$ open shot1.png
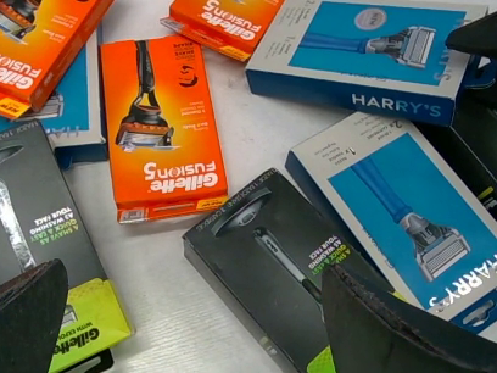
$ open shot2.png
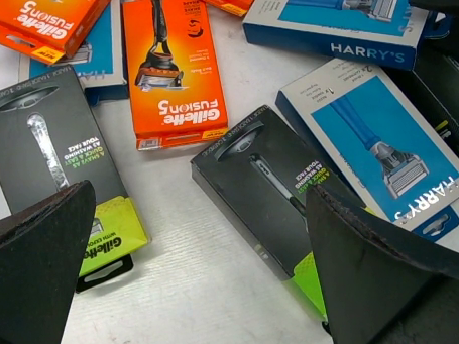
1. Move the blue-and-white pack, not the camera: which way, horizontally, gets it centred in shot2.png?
left
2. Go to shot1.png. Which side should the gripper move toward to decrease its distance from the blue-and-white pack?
right
